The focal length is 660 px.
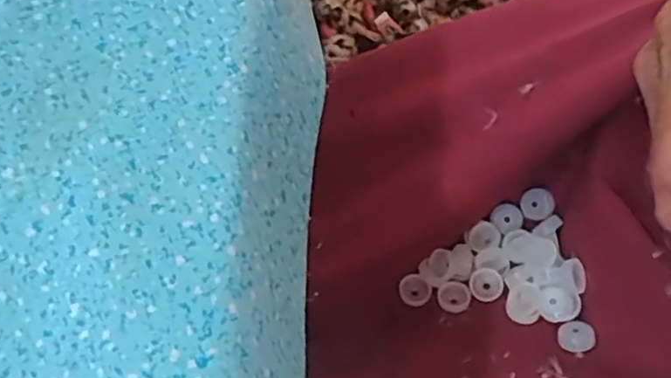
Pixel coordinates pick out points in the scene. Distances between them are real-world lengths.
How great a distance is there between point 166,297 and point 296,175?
2.26 inches

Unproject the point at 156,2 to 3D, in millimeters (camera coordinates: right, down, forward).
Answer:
(-52, -54, 193)

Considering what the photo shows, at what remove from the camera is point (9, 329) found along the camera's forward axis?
155 mm

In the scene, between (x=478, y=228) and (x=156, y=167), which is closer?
(x=156, y=167)

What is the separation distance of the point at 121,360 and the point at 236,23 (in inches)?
3.86

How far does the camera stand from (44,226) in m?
0.163

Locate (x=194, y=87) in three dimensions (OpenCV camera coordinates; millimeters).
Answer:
(-39, -28, 182)

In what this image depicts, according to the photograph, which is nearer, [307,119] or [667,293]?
[307,119]

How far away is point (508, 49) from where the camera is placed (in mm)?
348

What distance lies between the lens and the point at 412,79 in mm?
354

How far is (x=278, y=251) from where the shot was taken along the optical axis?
17.9 centimetres

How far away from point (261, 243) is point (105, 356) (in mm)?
47

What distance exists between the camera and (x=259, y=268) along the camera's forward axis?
170mm

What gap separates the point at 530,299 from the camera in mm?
326

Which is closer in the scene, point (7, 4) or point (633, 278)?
point (7, 4)

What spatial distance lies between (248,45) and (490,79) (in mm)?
180

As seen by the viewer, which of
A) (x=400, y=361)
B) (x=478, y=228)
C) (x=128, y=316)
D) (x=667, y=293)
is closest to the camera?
(x=128, y=316)

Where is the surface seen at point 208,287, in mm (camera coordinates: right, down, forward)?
(-30, 24, 160)

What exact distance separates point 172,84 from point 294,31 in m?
0.046

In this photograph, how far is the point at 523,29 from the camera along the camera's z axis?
1.166 ft

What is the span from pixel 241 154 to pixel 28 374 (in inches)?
2.87

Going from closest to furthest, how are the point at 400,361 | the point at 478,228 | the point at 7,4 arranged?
the point at 7,4, the point at 400,361, the point at 478,228

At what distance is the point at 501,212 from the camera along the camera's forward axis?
352mm
